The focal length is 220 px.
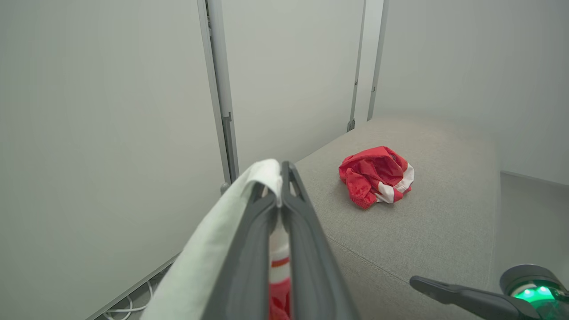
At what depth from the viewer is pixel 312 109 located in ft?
3.83

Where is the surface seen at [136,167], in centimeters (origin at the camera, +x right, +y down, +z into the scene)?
(-38.8, 3.8, 56.1)

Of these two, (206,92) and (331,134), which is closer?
(206,92)

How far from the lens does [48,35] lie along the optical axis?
0.38 metres

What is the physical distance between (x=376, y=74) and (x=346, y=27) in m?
0.39

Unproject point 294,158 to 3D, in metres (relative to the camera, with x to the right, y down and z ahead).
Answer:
(0.058, 0.028, 1.163)

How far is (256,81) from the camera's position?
2.646 ft

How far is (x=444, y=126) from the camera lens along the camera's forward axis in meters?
0.98

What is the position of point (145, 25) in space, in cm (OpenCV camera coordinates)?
(-32.6, -30.2, 49.6)

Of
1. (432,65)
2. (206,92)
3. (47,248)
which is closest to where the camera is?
(47,248)

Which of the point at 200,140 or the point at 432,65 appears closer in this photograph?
the point at 200,140

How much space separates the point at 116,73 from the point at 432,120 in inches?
49.75

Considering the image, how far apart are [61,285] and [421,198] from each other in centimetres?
88.4

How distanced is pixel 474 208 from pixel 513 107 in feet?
3.24

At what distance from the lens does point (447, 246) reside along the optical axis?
392mm

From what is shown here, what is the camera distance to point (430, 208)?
18.77 inches

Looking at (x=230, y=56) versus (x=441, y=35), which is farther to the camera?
(x=441, y=35)

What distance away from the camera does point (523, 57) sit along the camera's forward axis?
3.124 ft

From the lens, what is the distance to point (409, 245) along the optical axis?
401mm

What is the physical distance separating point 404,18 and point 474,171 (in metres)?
0.99

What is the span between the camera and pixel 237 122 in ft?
2.60

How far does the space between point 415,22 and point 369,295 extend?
1.37m

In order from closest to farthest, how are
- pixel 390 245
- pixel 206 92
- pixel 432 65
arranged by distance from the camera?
pixel 390 245 < pixel 206 92 < pixel 432 65
